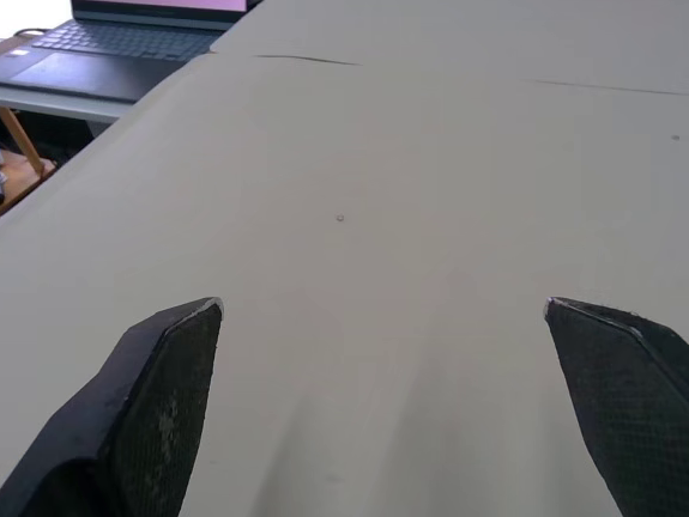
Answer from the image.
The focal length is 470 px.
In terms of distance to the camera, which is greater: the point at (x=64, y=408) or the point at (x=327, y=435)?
The point at (x=327, y=435)

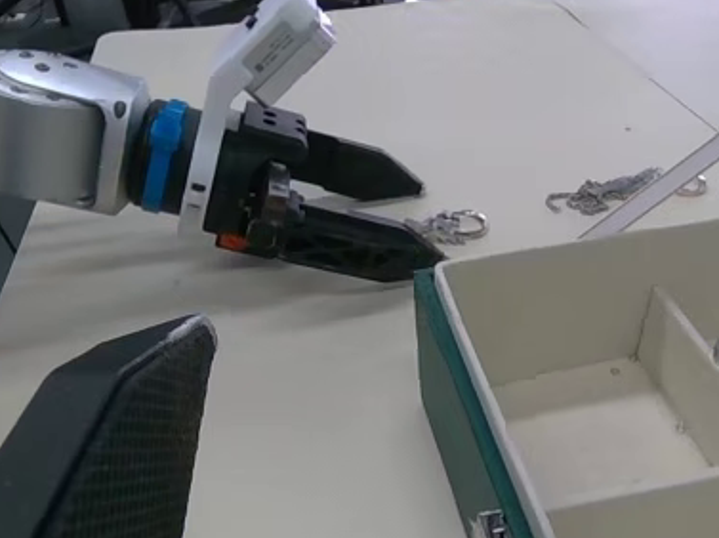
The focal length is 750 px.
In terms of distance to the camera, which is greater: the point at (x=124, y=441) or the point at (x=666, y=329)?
The point at (x=666, y=329)

